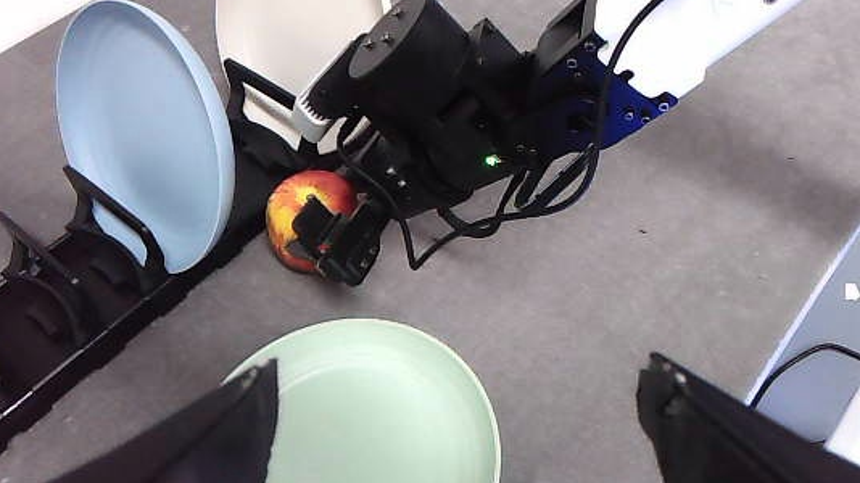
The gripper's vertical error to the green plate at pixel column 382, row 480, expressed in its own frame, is 241 mm down.
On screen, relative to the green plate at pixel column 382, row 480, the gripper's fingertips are higher.
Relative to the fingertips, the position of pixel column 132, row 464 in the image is lower.
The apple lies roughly 439 mm from the fingertips.
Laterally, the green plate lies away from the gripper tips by 50 mm to the left.
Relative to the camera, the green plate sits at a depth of 468 mm.
